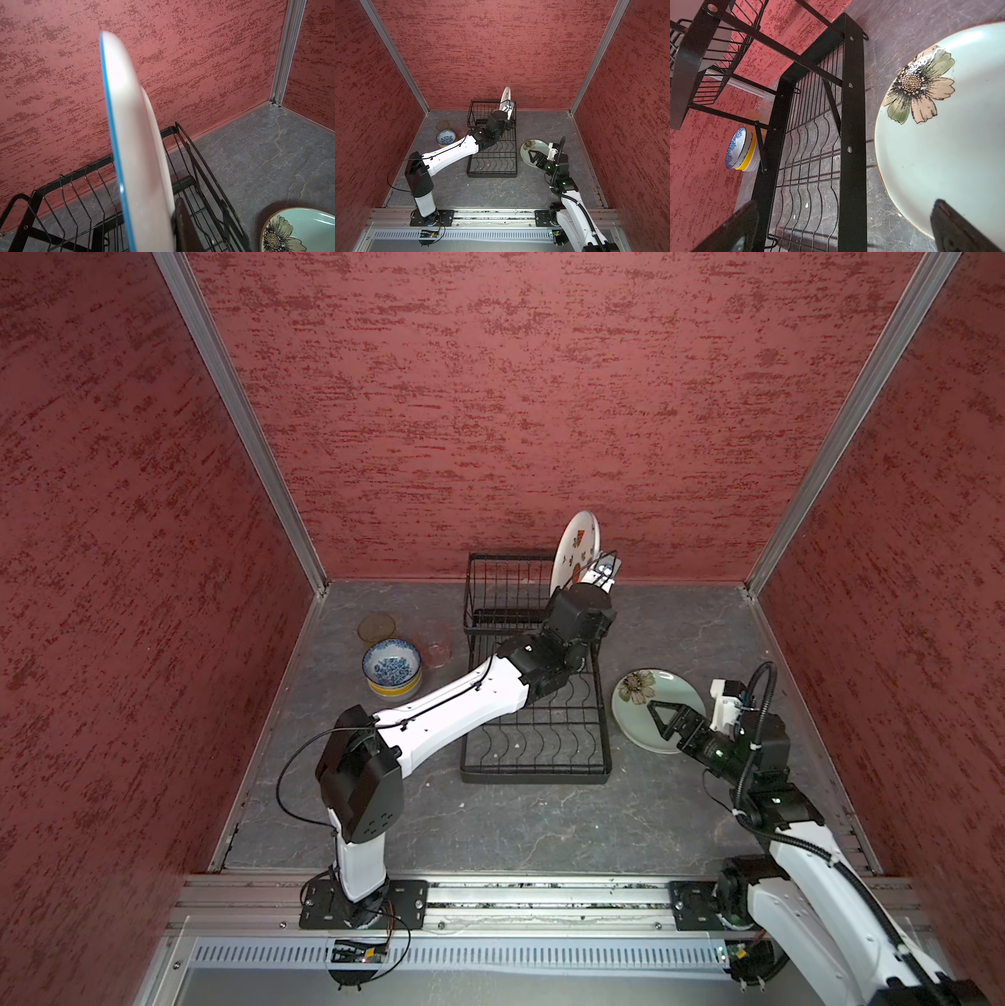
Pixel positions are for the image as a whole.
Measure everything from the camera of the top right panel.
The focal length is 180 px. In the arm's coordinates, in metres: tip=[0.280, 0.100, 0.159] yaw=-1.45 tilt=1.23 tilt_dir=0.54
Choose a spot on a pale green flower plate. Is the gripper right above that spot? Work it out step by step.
Pale green flower plate: pixel (989, 148)
Spot straight below the gripper: (949, 220)
Error right in the image ≈ 0.056 m
Error up in the image ≈ 0.052 m
Image right, in the arm's axes = (cos(yaw), sin(yaw)) = (cos(-1.45), sin(-1.45)) = (0.121, -0.993)
Image up, in the arm's axes = (-sin(yaw), cos(yaw)) = (0.993, 0.121)
Move = error right × image right + error up × image up = 0.056 × (0.121, -0.993) + 0.052 × (0.993, 0.121) = (0.058, -0.049) m
Target = tip + move = (0.280, 0.100) + (0.058, -0.049) = (0.338, 0.051) m
Length of the move = √(0.058² + (-0.049)²) = 0.076 m
Lined up (within 0.02 m)? 0.076 ≥ 0.02, so no
